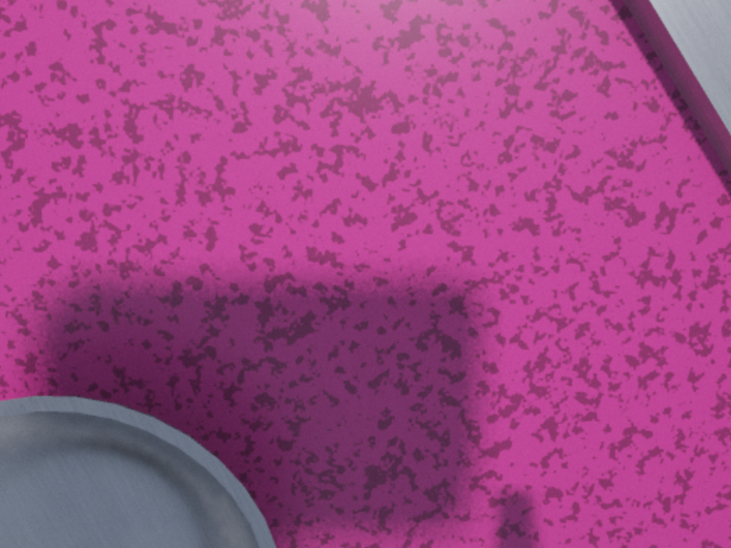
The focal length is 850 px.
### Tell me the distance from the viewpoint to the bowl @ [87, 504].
~17.9cm

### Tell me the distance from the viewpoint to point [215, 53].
~15.9cm

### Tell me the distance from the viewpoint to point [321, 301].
~17.2cm

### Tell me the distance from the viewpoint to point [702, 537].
~18.8cm

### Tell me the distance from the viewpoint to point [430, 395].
~17.8cm

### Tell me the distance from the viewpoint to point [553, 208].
~16.8cm

